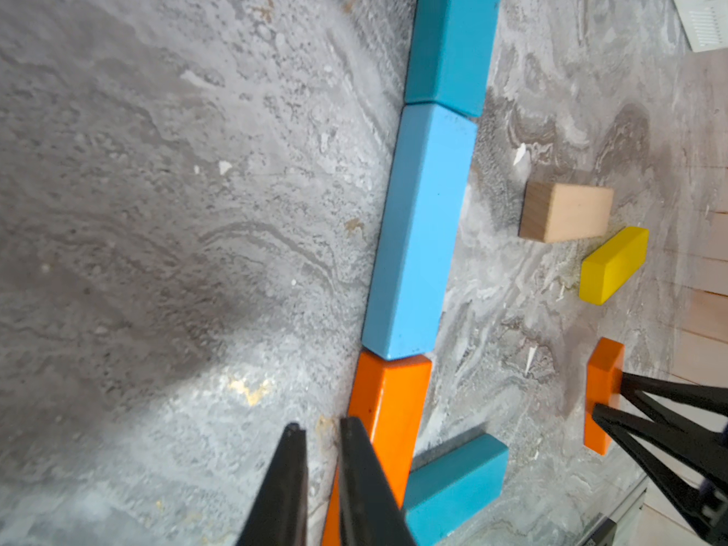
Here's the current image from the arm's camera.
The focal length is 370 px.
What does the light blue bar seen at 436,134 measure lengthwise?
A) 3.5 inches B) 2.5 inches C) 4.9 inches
A
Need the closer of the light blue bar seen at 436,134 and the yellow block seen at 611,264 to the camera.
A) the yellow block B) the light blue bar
B
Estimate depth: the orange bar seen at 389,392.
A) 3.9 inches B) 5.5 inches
B
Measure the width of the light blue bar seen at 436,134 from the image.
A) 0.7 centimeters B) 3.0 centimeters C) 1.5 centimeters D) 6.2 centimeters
B
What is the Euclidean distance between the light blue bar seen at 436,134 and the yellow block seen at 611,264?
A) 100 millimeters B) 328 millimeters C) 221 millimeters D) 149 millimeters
C
